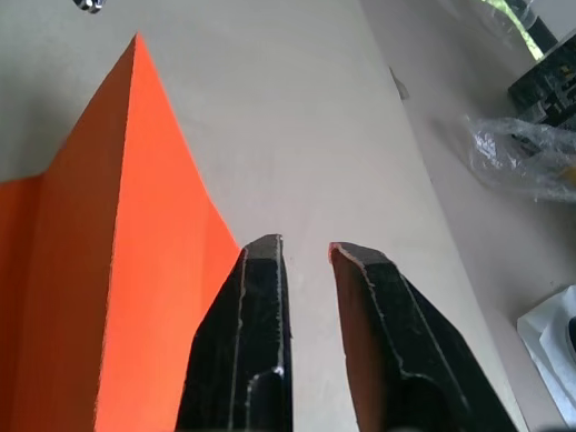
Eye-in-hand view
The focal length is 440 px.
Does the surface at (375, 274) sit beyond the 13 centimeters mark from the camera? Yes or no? no
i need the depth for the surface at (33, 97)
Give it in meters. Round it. 0.17 meters
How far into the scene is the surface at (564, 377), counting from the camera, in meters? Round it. 0.27 meters
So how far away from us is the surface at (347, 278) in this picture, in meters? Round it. 0.09 meters
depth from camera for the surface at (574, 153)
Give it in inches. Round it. 13 inches
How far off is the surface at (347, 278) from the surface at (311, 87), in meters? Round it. 0.21 meters
